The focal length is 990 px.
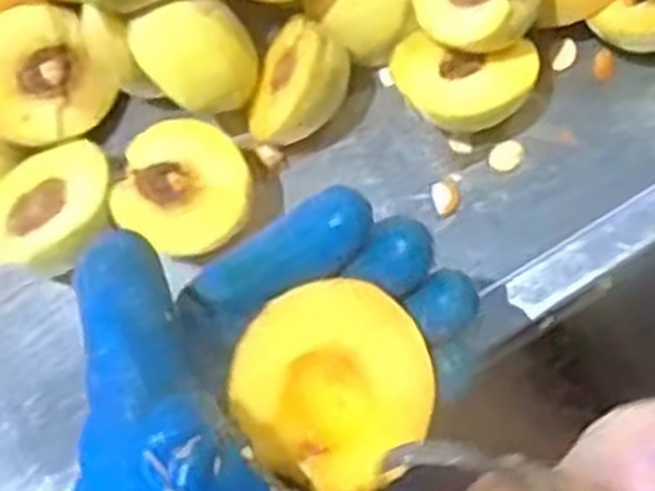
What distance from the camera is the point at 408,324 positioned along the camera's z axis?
285 mm

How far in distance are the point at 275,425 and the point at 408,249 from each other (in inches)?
2.40

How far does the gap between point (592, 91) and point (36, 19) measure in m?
0.249

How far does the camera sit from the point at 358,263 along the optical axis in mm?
284

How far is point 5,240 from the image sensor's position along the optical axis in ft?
1.440

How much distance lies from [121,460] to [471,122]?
21.7 centimetres

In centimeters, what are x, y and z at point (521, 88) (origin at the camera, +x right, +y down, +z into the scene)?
(8.3, -6.7, 41.2)

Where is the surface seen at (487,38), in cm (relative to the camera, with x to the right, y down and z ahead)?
(6.7, -8.6, 40.1)

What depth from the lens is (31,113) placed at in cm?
45.9

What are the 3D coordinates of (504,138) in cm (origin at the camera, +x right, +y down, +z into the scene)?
(7.9, -4.7, 43.0)

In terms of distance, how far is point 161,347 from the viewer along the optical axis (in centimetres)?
26.5

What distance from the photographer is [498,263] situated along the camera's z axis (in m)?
0.404

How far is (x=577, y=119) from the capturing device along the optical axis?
422 millimetres

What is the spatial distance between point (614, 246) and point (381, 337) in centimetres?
11.1

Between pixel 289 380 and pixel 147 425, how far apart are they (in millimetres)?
45

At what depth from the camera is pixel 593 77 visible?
42.7 cm

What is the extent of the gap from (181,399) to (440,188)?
195mm

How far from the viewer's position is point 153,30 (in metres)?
0.433
